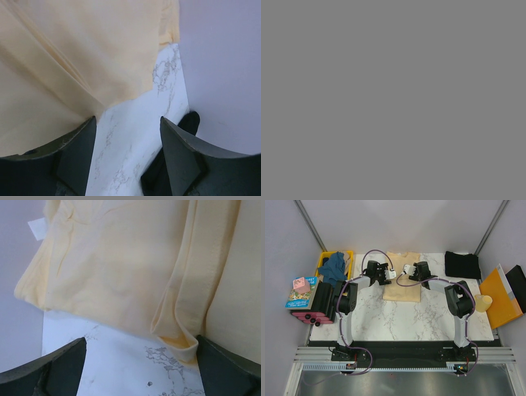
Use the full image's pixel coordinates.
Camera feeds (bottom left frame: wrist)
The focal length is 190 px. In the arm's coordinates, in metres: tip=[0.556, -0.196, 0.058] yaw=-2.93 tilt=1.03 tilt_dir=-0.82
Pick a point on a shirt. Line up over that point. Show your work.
Shirt: pixel (130, 264)
Spot straight below the gripper: (156, 338)
Error right in the image ~ -0.032 m
Error up in the image ~ 0.068 m
Image right, in the arm's axes = (cos(yaw), sin(yaw)) = (cos(-2.93), sin(-2.93)) = (-0.978, -0.210)
Image up, in the arm's axes = (-sin(yaw), cos(yaw)) = (0.210, -0.978)
Move = error right * image right + error up * image up = -0.032 * (-0.978, -0.210) + 0.068 * (0.210, -0.978) = (0.046, -0.060) m
Goal = tip + move = (0.556, -0.196) + (0.046, -0.060) = (0.602, -0.256) m
Distance to move = sqrt(0.046**2 + (-0.060)**2) = 0.076 m
Already lined up (within 0.02 m)? 0.076 >= 0.02, so no
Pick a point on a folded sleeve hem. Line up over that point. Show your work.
Folded sleeve hem: pixel (183, 334)
Spot straight below the gripper: (156, 338)
Error right in the image ~ 0.026 m
Error up in the image ~ 0.006 m
Image right, in the arm's axes = (cos(yaw), sin(yaw)) = (cos(-2.93), sin(-2.93)) = (-0.978, -0.210)
Image up, in the arm's axes = (-sin(yaw), cos(yaw)) = (0.210, -0.978)
Move = error right * image right + error up * image up = 0.026 * (-0.978, -0.210) + 0.006 * (0.210, -0.978) = (-0.024, -0.011) m
Goal = tip + move = (0.556, -0.196) + (-0.024, -0.011) = (0.532, -0.207) m
Distance to move = sqrt((-0.024)**2 + (-0.011)**2) = 0.026 m
Already lined up (within 0.02 m)? 0.026 >= 0.02, so no
